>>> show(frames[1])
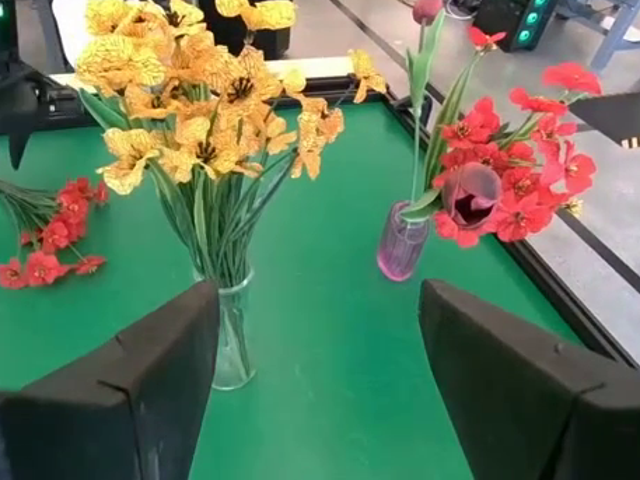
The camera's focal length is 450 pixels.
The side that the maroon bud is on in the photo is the right.
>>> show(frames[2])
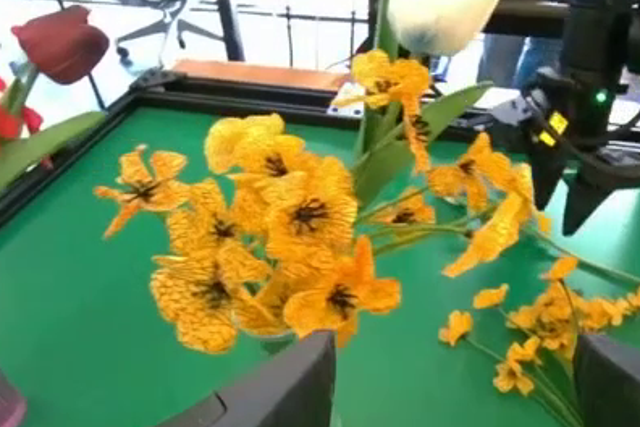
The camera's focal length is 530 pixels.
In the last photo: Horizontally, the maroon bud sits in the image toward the left.
